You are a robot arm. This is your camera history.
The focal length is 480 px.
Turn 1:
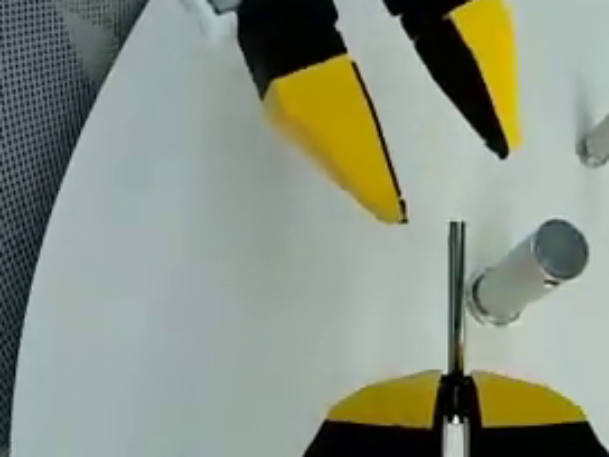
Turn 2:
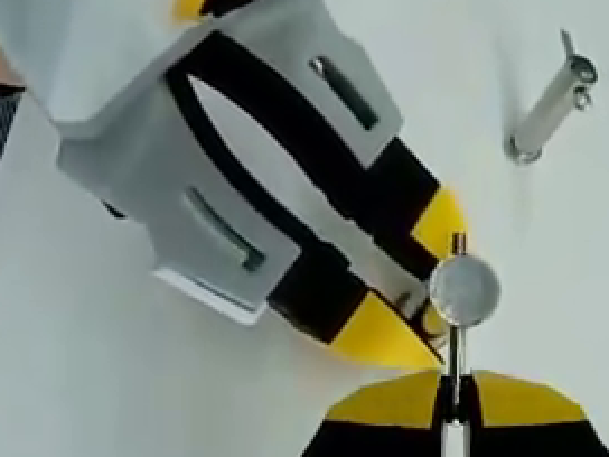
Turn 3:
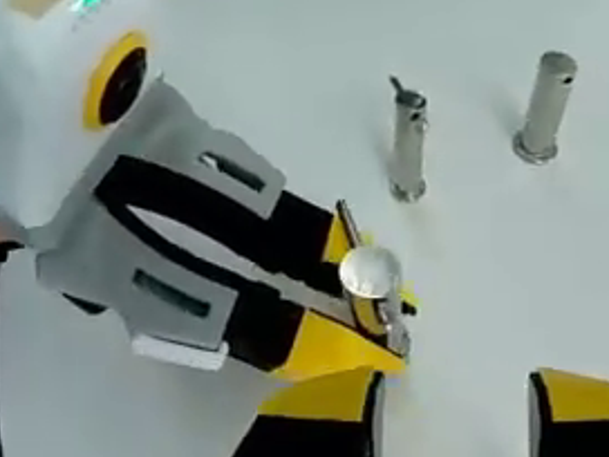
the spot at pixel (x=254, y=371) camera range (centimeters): 20.3
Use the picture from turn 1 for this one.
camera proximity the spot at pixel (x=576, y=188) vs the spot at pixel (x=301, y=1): spot at pixel (x=301, y=1)
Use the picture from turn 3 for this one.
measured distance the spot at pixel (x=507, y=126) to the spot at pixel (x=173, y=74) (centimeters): 24.0
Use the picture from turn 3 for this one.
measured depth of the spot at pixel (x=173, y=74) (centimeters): 33.4
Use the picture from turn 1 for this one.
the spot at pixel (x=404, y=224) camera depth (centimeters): 19.7
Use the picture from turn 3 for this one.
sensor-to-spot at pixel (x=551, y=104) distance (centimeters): 20.8
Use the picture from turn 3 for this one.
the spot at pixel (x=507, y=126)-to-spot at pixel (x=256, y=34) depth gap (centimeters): 8.8
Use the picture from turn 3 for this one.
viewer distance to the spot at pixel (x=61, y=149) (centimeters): 10.7
